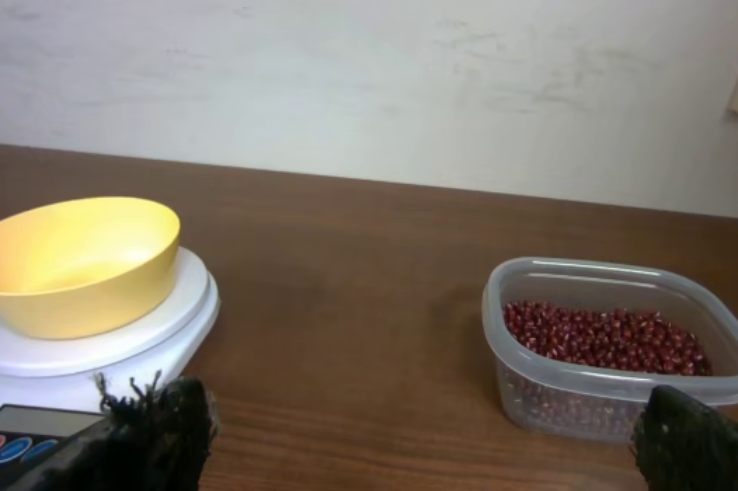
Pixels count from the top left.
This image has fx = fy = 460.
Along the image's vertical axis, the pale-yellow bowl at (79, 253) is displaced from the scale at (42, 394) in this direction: up.
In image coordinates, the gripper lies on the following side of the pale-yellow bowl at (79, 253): right.
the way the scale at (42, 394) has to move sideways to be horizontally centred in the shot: right.
